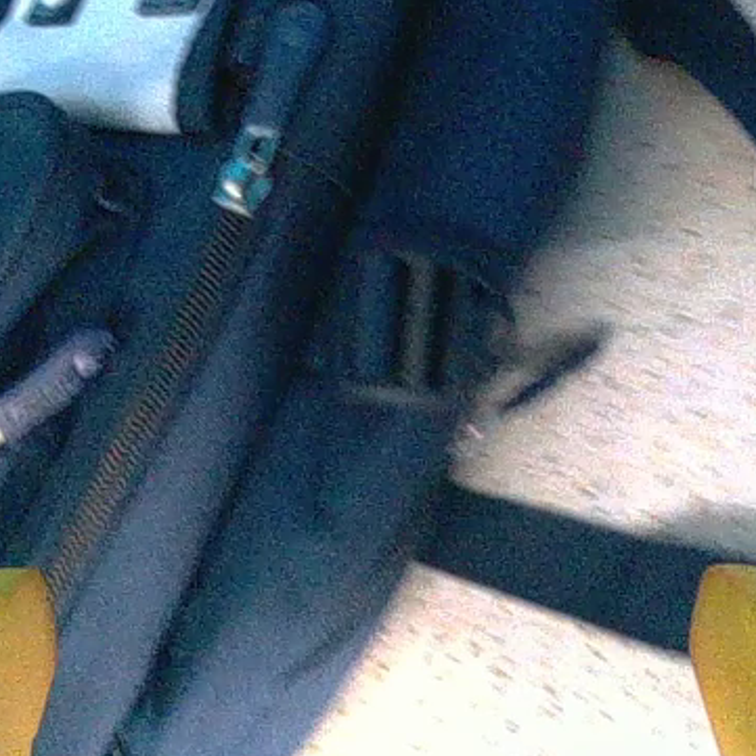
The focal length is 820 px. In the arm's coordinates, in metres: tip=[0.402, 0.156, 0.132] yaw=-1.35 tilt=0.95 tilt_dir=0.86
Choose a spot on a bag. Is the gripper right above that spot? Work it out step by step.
Bag: at (246, 65)
Spot straight below the gripper: (712, 563)
Error right in the image ~ -0.062 m
Error up in the image ~ 0.108 m
Image right, in the arm's axes = (cos(yaw), sin(yaw)) = (cos(-1.35), sin(-1.35)) = (0.219, -0.976)
Image up, in the arm's axes = (-sin(yaw), cos(yaw)) = (0.976, 0.219)
Move = error right * image right + error up * image up = -0.062 * (0.219, -0.976) + 0.108 * (0.976, 0.219) = (0.092, 0.084) m
Goal = tip + move = (0.402, 0.156) + (0.092, 0.084) = (0.494, 0.240) m
Length of the move = sqrt(0.092**2 + 0.084**2) = 0.125 m
Lined up (within 0.02 m)? 0.125 >= 0.02, so no
